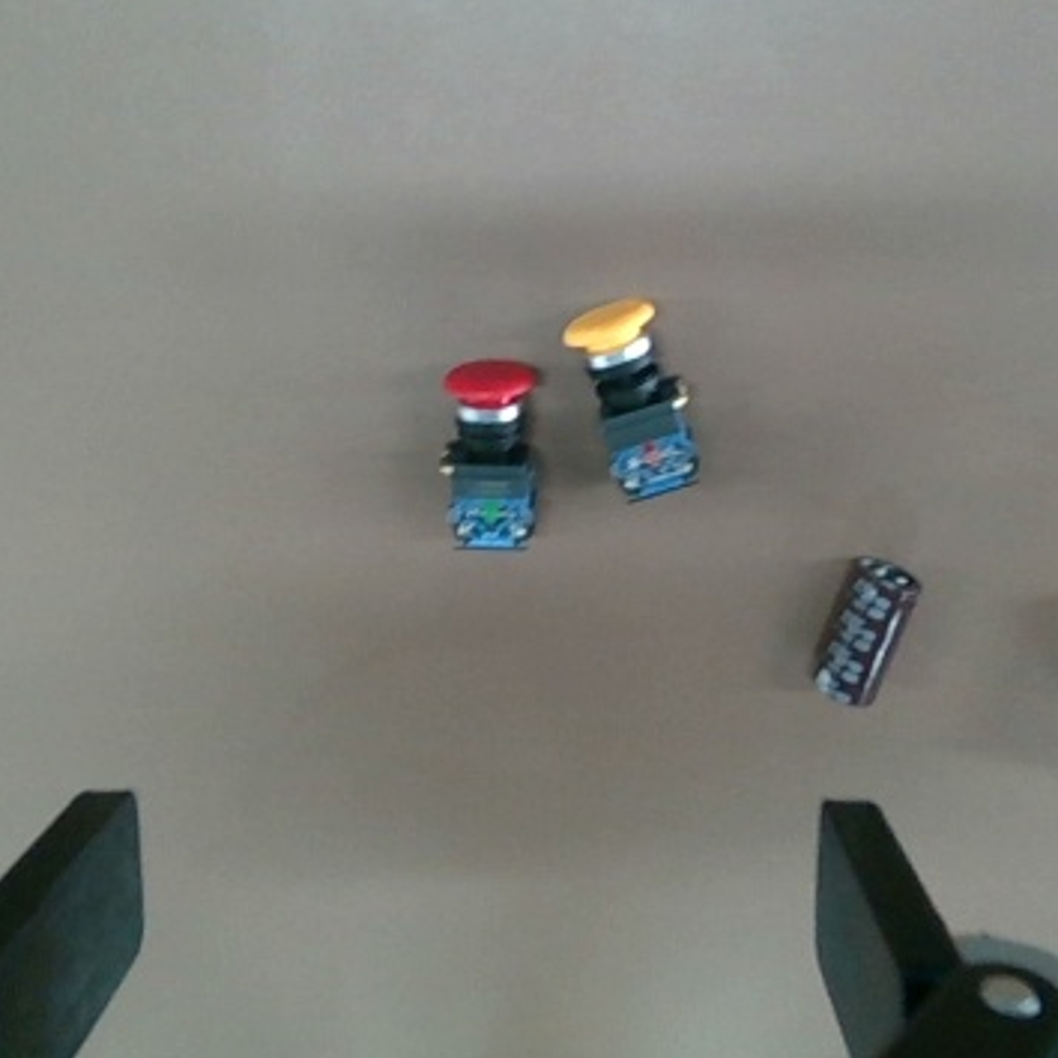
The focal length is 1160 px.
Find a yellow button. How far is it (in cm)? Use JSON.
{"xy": [602, 330], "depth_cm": 47.1}
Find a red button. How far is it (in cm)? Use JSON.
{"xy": [488, 381], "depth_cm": 48.6}
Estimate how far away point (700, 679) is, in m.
0.547
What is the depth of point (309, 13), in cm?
46.7
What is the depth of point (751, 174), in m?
0.479
